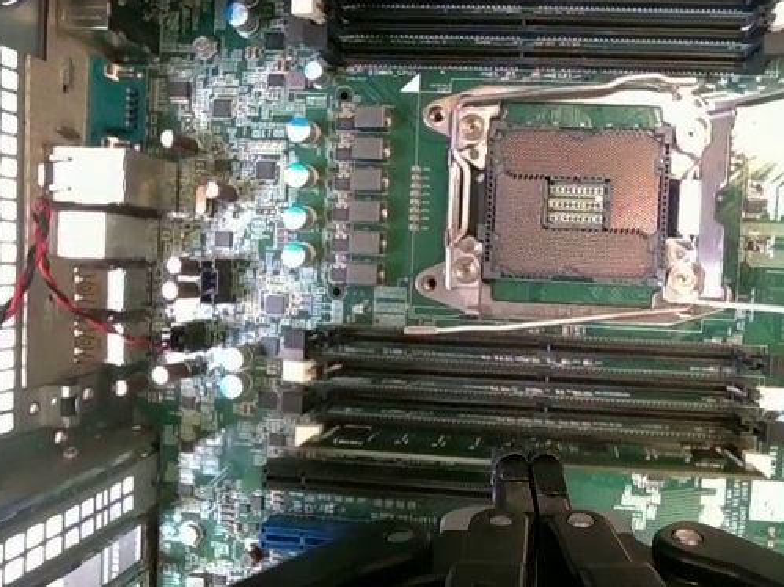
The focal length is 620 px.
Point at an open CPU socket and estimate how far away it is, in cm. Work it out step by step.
Pixel: (578, 207)
Endpoints: (676, 79), (680, 321)
Size in pixels = sqrt((680 - 676)^2 + (321 - 79)^2) = 242 px
Actual size: about 7.8 cm
Distance from the camera = focal length * actual size / size in pixels = 620 * 7.8 / 242 = 20.0 cm
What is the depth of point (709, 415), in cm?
19.9
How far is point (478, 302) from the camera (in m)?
0.20
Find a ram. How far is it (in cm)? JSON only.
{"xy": [453, 437], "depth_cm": 20.3}
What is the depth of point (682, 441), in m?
0.20
